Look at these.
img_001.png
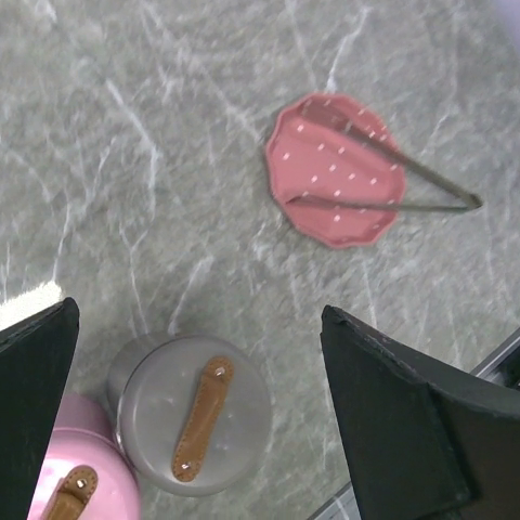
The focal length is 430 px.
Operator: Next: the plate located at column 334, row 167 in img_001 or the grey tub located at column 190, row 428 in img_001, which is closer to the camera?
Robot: The grey tub.
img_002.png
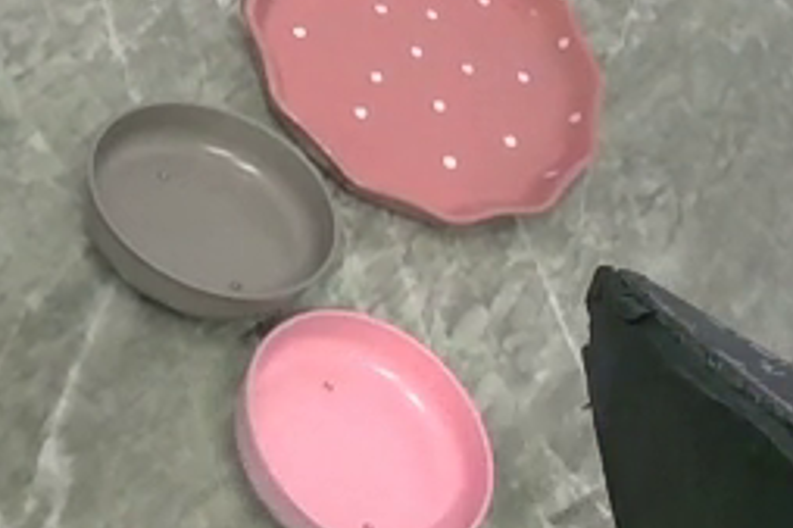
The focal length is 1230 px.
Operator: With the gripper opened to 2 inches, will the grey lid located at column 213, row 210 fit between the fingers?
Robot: No.
